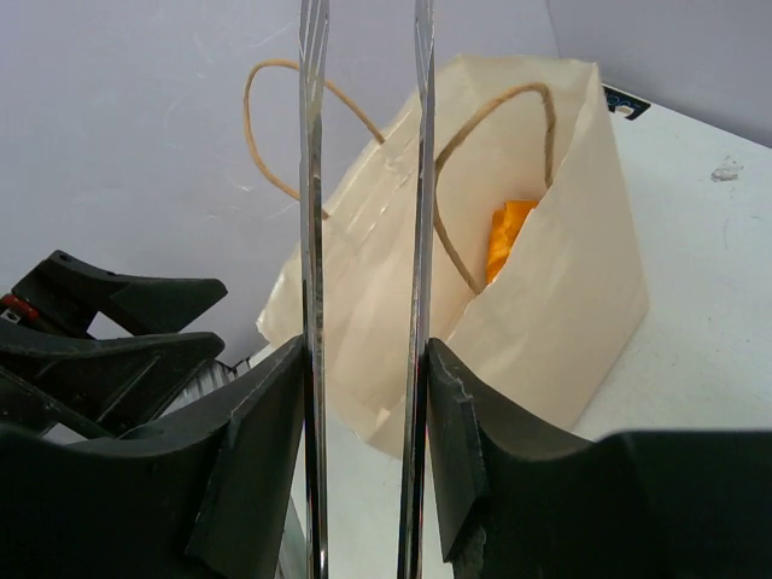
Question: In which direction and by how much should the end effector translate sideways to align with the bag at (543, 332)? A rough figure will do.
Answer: right: 11 centimeters

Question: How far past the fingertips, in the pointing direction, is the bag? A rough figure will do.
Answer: about 9 centimeters

